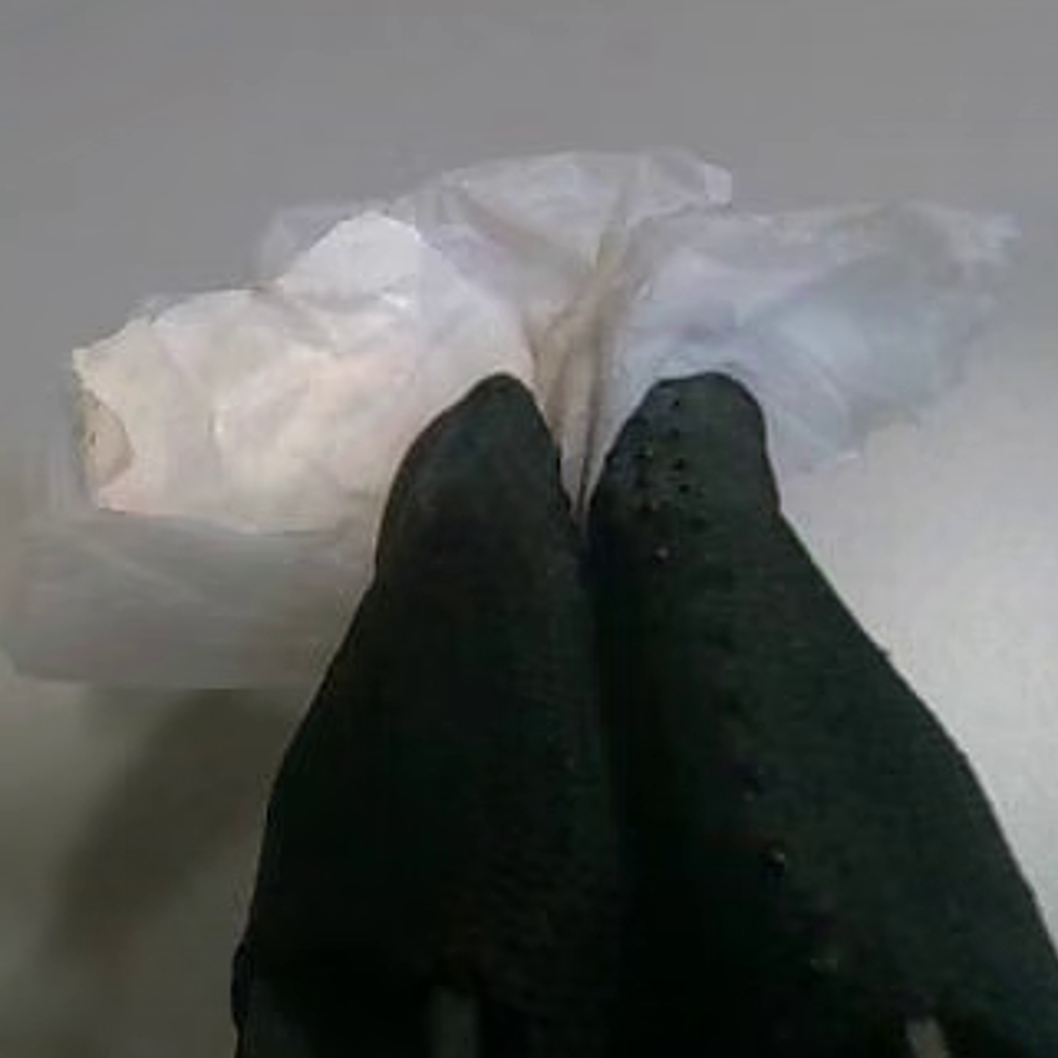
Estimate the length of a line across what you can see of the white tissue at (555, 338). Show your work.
Real size: about 8.1 cm
Edge pixels: (25, 558), (869, 208)
Apparent size = sqrt((869 - 25)^2 + (558 - 208)^2) = 914 px
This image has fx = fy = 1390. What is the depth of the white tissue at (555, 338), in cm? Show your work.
Depth = focal length * real size / apparent size = 1390 * 8.1 / 914 = 12.3 cm
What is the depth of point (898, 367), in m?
0.121
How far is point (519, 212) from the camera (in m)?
0.129
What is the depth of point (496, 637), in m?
0.066
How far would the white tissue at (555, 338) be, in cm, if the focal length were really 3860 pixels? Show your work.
Depth = focal length * real size / apparent size = 3860 * 8.1 / 914 = 34.2 cm
